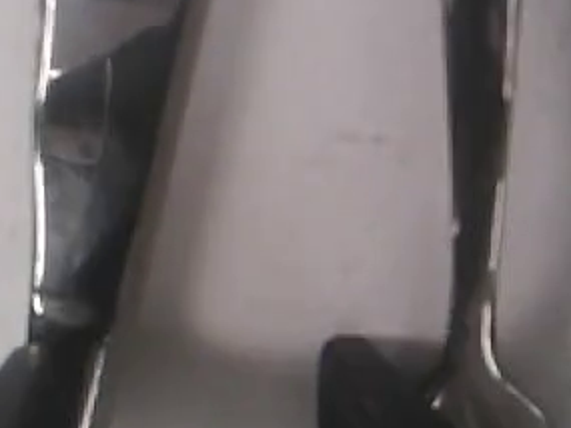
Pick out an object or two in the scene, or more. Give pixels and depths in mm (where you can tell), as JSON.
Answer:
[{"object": "fork", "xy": [481, 71], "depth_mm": 108}, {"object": "metal knife", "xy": [107, 71]}]

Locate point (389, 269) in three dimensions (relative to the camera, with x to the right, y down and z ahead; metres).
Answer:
(0.012, 0.006, 0.116)

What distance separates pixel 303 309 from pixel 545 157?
0.105 ft

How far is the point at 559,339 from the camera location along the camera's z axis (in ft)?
0.390

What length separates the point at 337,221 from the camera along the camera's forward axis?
11.4cm

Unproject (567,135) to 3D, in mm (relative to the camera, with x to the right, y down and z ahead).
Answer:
(30, -8, 110)

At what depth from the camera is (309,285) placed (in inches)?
4.63

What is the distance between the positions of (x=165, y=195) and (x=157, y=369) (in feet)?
0.075

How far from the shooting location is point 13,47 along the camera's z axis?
4.37 inches

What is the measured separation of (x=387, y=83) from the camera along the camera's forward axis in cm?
10.8

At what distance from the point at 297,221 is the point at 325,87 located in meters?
0.016

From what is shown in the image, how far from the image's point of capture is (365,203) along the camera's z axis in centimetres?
11.3

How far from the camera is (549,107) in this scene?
10.9 cm

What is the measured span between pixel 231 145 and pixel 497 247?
0.032 metres

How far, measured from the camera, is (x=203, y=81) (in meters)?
0.111
